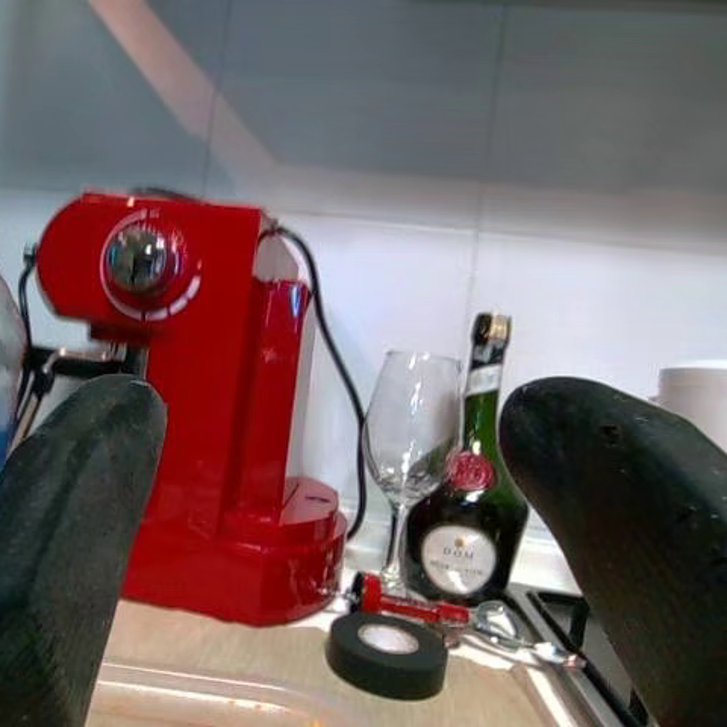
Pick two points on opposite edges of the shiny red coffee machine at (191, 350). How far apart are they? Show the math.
True size ~ 29.9 cm
Edges: (150, 197), (264, 623)
Apparent size = sqrt((264 - 150)**2 + (623 - 197)**2) = 441 px
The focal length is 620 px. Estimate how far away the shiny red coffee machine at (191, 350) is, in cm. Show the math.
Distance from the camera = focal length * true size / apparent size = 620 * 29.9 / 441 = 42.0 cm
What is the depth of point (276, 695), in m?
0.216
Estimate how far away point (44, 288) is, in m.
0.445
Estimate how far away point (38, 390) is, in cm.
47.7
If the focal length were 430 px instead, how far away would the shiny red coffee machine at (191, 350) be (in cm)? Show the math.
Distance from the camera = focal length * true size / apparent size = 430 * 29.9 / 441 = 29.2 cm
